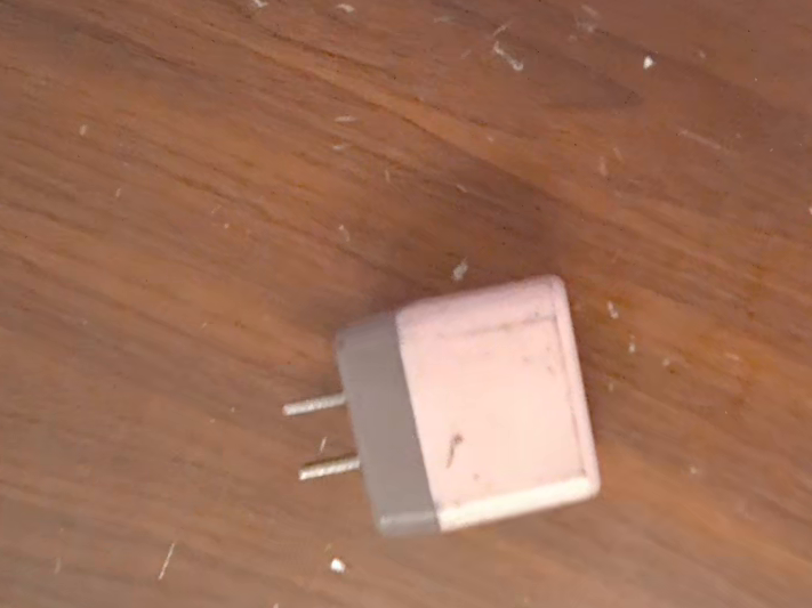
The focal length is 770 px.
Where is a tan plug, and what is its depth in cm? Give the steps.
Position in the image: (476, 408)
Opposite edges: (414, 302), (464, 528)
Size in the image = √((464 - 414)² + (528 - 302)²) = 231 px
Actual size ≈ 4.2 cm
Distance = focal length · actual size / size in the image = 770 · 4.2 / 231 = 14.0 cm
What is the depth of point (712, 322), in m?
0.168
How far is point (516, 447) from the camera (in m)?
0.148
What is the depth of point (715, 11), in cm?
16.1
